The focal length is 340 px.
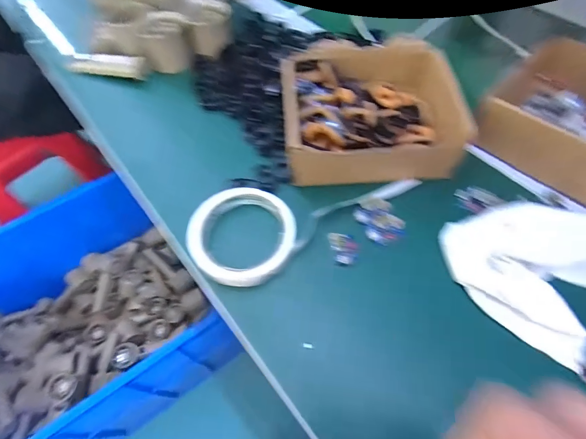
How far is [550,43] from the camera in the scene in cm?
37.2

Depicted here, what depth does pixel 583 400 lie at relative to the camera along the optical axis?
0.328ft

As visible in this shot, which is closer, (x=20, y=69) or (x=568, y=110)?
(x=568, y=110)

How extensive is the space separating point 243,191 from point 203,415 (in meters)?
0.820

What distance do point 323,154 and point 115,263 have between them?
0.764 metres

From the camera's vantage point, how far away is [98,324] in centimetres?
95.4

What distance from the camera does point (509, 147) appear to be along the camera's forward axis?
1.205 ft

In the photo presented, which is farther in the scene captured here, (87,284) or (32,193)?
(32,193)

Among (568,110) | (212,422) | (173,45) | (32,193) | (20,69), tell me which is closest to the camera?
(568,110)

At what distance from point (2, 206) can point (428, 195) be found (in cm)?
103.3

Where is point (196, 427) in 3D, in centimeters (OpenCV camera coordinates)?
(-25.9, 55.6, 90.7)

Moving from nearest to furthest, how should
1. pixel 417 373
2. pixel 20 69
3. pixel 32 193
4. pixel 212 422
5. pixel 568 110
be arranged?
pixel 417 373 < pixel 568 110 < pixel 20 69 < pixel 212 422 < pixel 32 193

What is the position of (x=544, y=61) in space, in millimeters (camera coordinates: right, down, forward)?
(279, -175, 377)

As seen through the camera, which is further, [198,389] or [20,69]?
[198,389]

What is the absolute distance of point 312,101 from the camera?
37.0 cm

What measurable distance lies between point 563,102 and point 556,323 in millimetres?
232

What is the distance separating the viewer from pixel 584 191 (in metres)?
0.310

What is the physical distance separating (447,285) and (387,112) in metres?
0.193

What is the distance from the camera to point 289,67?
362 millimetres

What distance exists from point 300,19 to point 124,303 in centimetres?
84.0

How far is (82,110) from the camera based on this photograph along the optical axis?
1.381ft

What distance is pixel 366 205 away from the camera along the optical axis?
0.325m

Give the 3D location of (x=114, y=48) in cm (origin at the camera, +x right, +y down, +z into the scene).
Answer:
(-24.3, -23.4, 46.3)
